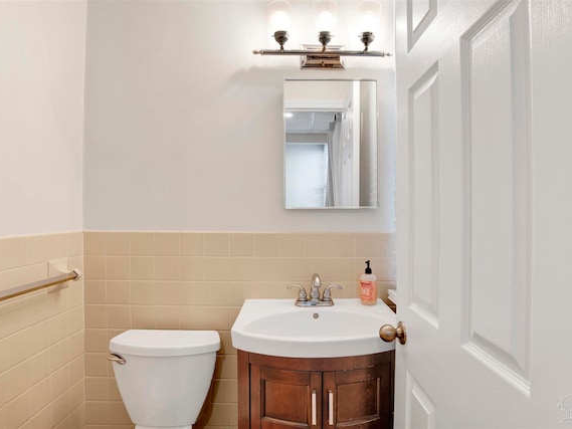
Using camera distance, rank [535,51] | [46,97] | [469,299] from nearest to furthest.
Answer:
[535,51], [469,299], [46,97]

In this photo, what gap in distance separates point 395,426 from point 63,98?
5.78 ft

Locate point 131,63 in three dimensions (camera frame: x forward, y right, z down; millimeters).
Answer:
(1718, -720, -702)

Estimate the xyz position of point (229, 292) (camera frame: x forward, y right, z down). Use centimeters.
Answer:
(170, -26, 36)

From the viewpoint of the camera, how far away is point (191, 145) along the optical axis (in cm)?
171

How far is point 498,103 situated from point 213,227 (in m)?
1.37

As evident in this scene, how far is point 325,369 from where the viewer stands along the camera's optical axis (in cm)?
121

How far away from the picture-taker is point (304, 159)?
5.59ft

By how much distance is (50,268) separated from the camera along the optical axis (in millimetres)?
1498

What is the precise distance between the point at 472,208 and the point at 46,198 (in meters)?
1.55

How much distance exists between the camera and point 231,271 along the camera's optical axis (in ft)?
5.58

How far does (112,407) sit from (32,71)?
148cm

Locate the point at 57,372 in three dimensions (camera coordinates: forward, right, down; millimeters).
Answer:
(1549, -955, 661)

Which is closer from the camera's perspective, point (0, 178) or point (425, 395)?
point (425, 395)

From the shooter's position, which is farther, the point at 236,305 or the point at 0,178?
the point at 236,305

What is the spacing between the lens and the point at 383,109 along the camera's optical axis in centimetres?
171

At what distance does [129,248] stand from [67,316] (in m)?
0.38

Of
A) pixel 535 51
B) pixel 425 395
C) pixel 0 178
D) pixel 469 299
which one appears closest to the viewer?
pixel 535 51

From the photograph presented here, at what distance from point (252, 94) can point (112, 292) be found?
1.13m

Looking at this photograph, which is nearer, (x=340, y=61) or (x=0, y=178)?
(x=0, y=178)

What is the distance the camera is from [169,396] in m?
1.43

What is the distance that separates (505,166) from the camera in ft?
1.67

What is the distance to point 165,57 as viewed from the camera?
172cm
